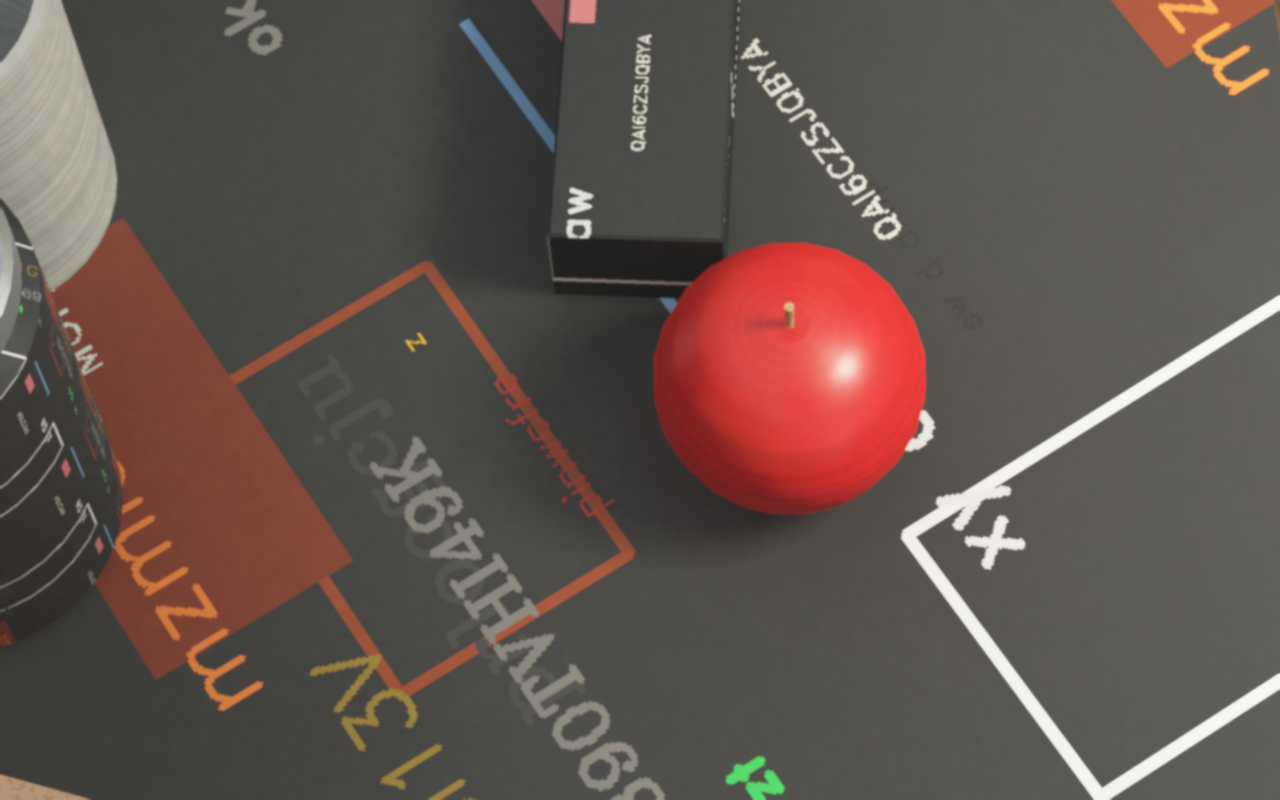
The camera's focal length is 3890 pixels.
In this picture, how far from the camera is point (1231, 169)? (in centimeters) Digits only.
106.9

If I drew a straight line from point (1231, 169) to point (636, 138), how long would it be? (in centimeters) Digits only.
16.7

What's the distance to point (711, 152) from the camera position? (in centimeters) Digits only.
103.6

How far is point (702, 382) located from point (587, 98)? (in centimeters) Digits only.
10.1

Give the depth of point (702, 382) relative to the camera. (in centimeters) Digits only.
98.6

